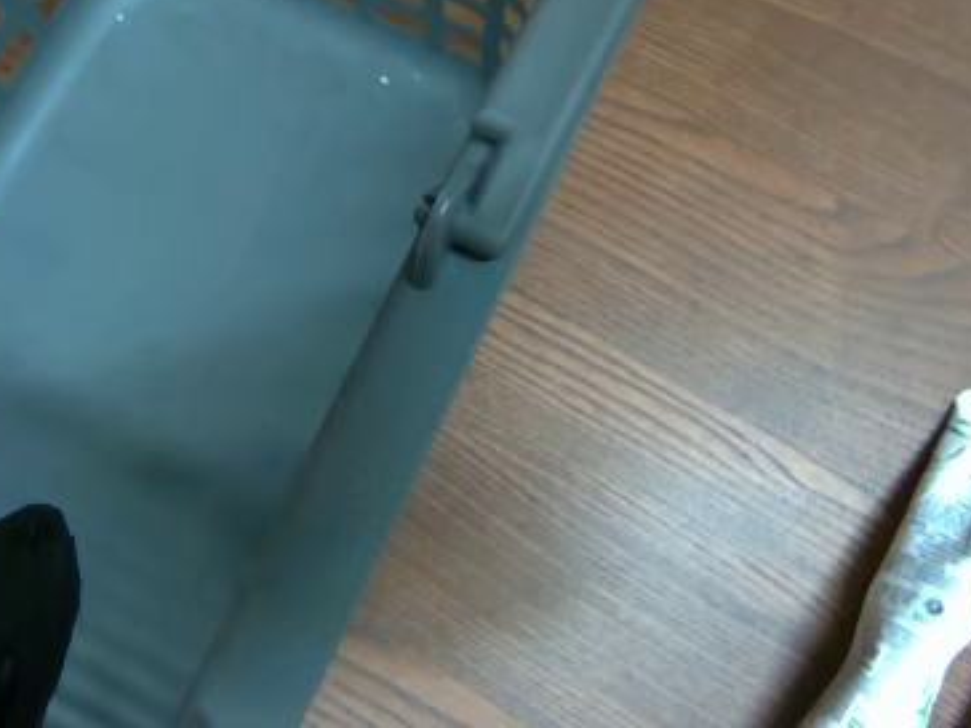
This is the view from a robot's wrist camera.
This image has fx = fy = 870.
Estimate the straight-line distance from the gripper tips to the basket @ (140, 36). [centimeters] Answer: Around 39.9 cm, I'd say.
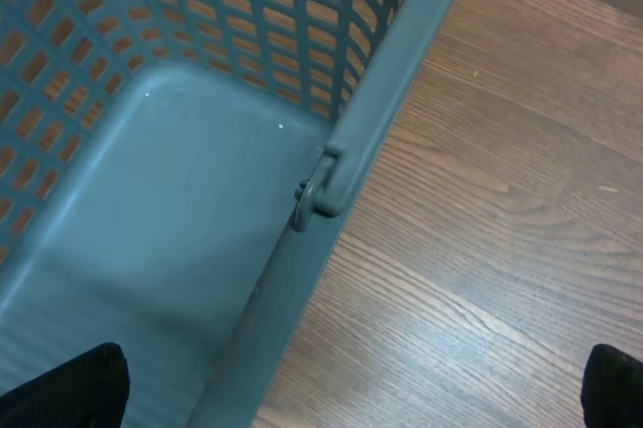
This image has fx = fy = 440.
Estimate the straight-line distance from the gripper tips to the basket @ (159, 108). [centimeters] Answer: Around 39.7 cm, I'd say.
